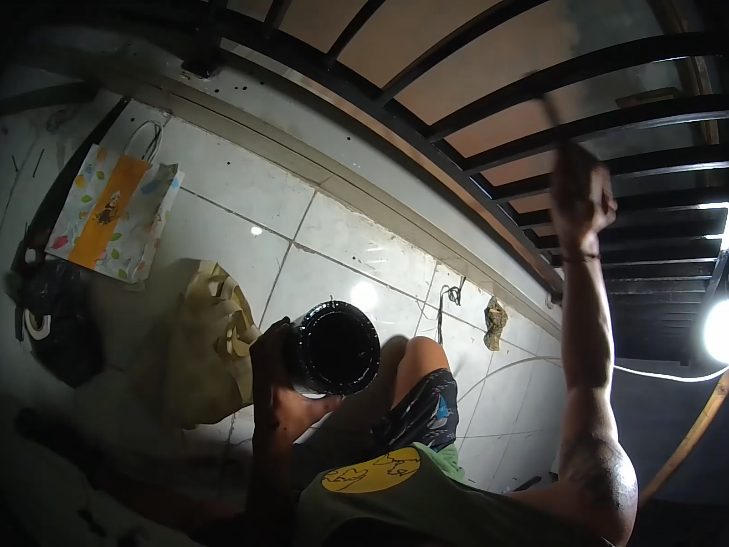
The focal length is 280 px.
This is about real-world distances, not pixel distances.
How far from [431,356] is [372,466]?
0.323 metres

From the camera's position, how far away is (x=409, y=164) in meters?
0.584

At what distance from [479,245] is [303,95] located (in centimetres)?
54.9

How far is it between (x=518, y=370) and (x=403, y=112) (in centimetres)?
109.0

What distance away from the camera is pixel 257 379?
27.6cm

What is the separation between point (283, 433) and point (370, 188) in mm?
465

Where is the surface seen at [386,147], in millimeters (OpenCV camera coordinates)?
(43, -269, 553)

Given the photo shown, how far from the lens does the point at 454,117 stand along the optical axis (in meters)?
0.380

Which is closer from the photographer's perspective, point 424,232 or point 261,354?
point 261,354

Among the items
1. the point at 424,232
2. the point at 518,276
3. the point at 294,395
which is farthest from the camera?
the point at 518,276

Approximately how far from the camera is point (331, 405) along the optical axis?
0.960ft

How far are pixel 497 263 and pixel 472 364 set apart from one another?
37.2cm

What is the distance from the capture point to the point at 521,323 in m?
1.034

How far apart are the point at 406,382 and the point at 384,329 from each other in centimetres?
15.7

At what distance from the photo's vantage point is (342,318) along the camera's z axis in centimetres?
29.6

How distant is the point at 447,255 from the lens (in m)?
0.758

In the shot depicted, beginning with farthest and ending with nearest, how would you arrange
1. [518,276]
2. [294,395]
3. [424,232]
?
[518,276] → [424,232] → [294,395]

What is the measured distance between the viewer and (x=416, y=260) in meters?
0.757

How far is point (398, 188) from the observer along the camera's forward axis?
564 millimetres

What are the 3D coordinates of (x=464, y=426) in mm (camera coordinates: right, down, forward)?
(360, 557, 867)

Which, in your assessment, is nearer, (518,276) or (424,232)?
(424,232)

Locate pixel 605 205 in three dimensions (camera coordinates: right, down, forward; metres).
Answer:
(0.232, -0.069, 0.191)
